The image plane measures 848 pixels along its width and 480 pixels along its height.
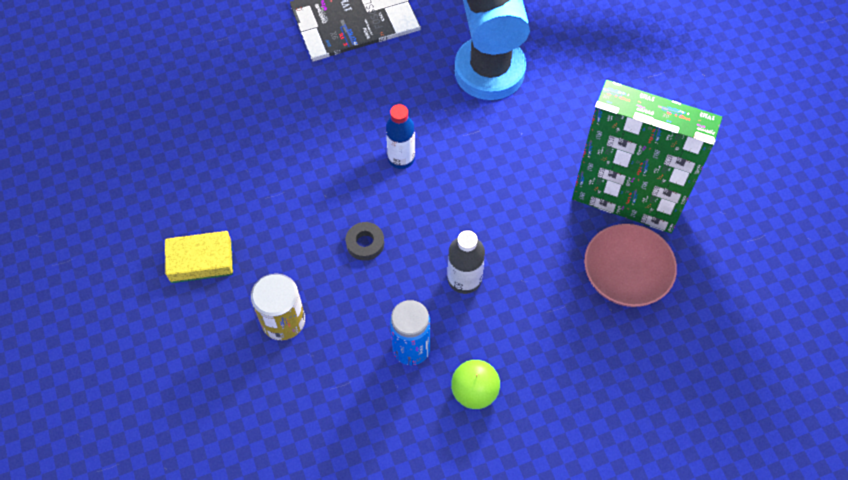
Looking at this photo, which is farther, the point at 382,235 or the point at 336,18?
the point at 336,18

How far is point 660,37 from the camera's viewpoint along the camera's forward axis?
73.84 inches

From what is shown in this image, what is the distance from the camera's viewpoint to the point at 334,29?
1876mm

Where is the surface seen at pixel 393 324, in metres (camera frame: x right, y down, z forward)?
(-0.047, 0.129, 1.447)

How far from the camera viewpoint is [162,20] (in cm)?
190.4

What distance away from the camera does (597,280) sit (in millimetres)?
1611

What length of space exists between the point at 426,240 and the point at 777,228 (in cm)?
62.1

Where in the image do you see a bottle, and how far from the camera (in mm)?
[465, 263], 1524 mm

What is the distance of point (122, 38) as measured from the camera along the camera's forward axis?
1.88 m

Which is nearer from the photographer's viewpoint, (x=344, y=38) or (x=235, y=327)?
(x=235, y=327)

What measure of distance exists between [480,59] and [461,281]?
0.44 meters

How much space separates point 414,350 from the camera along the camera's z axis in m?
1.49

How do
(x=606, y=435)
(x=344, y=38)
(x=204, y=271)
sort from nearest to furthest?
1. (x=606, y=435)
2. (x=204, y=271)
3. (x=344, y=38)

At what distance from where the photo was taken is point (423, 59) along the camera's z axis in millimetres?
1853

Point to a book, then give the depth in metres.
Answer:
[351,23], 1.883 metres

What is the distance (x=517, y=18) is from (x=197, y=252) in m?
0.68

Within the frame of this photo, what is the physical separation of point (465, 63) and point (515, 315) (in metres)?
0.51

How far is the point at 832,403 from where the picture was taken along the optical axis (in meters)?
1.52

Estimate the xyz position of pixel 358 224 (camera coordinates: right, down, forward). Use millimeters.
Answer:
(-115, -27, 1659)
